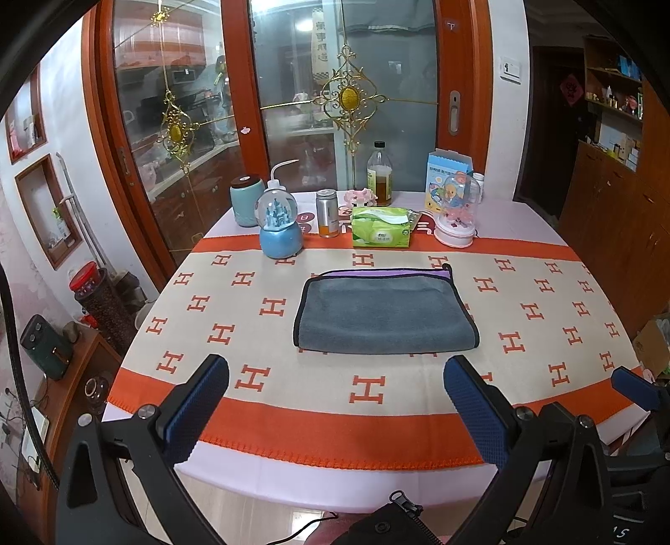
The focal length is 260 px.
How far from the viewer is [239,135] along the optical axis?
761mm

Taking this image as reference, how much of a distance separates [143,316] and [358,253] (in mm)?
1445

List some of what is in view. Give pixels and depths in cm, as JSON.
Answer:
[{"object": "green tissue pack", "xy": [381, 227], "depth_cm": 56.1}, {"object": "blue snow globe", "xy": [279, 229], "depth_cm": 54.9}, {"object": "table", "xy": [293, 419], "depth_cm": 31.7}, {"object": "bottle", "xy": [379, 174], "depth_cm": 69.7}, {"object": "pink dome toy", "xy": [457, 210], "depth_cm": 54.3}, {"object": "towel", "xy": [385, 312], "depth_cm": 43.4}]

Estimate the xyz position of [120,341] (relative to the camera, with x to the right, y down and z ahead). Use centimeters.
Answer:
(-125.5, 33.7, 110.6)

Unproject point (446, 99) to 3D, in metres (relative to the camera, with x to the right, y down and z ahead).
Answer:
(0.375, -0.615, 0.634)

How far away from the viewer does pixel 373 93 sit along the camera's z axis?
2.185 feet

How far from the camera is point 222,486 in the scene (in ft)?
0.781

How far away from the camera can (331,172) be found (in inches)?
35.09

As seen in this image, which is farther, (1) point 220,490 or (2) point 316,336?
(2) point 316,336

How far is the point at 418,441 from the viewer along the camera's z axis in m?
0.279

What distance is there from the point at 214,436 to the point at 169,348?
0.209 metres

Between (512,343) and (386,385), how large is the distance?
247 mm

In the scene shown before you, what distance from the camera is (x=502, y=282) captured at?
48.2 cm

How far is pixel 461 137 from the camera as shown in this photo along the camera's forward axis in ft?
2.344

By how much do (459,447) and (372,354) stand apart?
0.198 m

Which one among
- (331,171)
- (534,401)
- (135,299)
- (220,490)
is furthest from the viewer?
(135,299)

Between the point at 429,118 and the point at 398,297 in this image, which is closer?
the point at 398,297

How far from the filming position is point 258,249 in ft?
2.066
